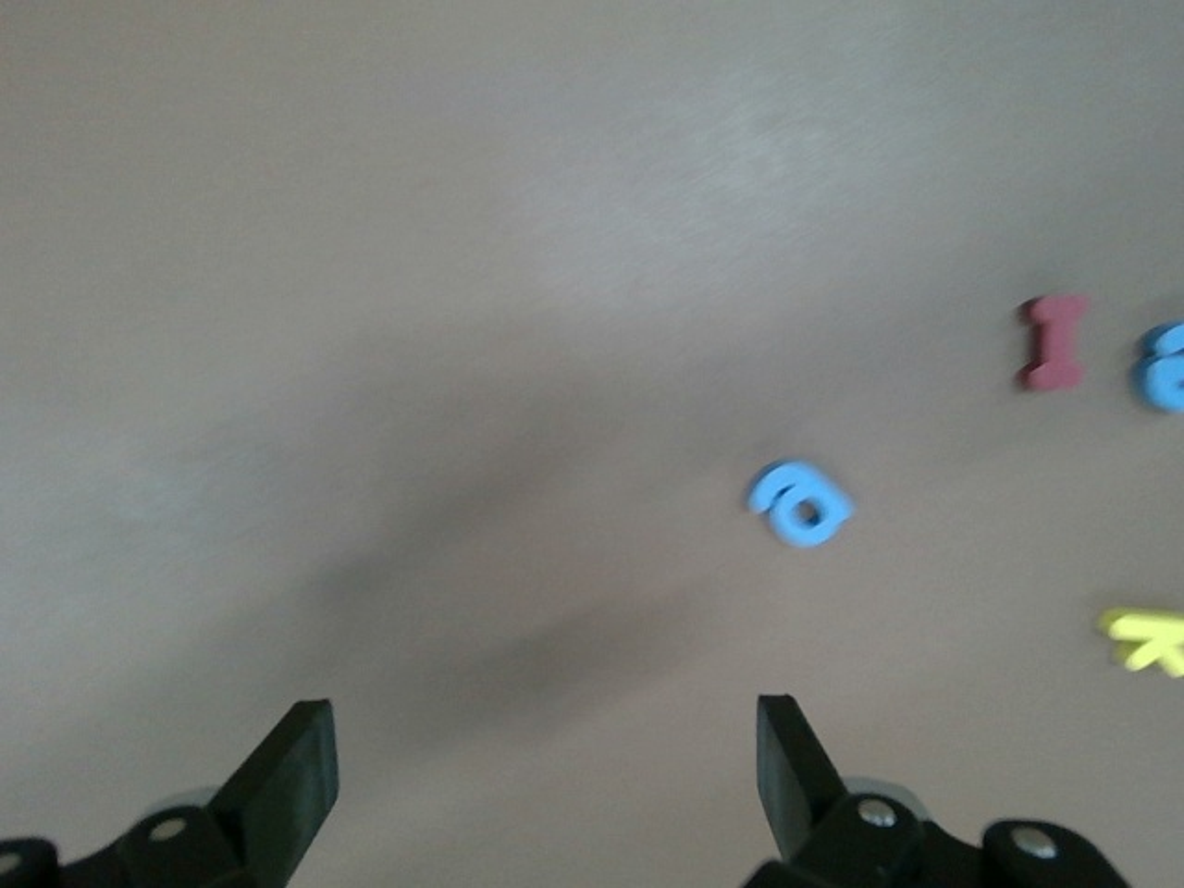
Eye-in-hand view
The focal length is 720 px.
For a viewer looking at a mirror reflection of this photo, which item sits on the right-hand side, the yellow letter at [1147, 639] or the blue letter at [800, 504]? the blue letter
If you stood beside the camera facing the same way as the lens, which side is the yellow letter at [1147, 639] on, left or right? right
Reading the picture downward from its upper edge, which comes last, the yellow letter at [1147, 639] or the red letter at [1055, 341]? the yellow letter
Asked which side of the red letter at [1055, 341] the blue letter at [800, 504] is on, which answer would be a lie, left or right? right
